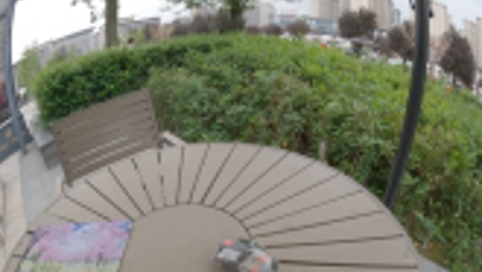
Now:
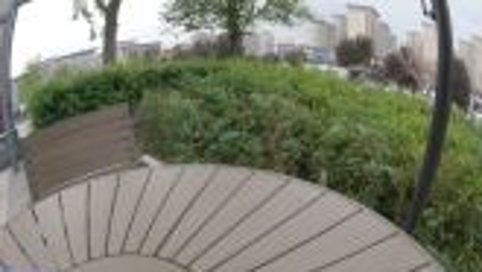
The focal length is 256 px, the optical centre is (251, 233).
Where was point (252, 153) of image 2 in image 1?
[257, 126]
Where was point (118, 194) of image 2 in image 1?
[162, 166]
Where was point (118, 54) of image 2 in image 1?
[118, 32]
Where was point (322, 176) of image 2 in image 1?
[321, 147]
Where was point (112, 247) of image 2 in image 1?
[169, 200]
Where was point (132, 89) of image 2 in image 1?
[138, 67]
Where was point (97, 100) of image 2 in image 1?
[105, 81]
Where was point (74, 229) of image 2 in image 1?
[134, 191]
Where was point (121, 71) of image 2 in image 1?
[126, 51]
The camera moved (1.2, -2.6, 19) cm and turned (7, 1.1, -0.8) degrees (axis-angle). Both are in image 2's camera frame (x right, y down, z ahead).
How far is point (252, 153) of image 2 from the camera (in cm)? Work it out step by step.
Match in image 1: (257, 126)
Lens distortion: too large to triangulate
Depth ≈ 196.1 cm
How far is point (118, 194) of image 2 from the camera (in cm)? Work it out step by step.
Match in image 1: (162, 166)
Lens distortion: too large to triangulate
Depth ≈ 42.5 cm
